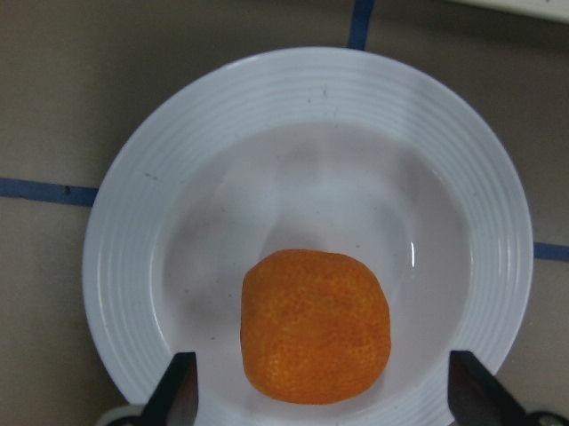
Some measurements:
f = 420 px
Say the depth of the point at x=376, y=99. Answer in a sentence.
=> In this image, the depth of the point at x=376, y=99 is roughly 9 in.
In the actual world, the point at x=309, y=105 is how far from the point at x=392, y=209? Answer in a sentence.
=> The actual distance between the point at x=309, y=105 and the point at x=392, y=209 is close to 3 in.
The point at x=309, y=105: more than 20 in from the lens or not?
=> no
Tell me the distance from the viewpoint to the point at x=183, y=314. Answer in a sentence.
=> From where the picture was taken, the point at x=183, y=314 is about 9 in away.
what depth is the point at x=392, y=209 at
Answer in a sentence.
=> The point at x=392, y=209 lies at roughly 10 in from the camera.
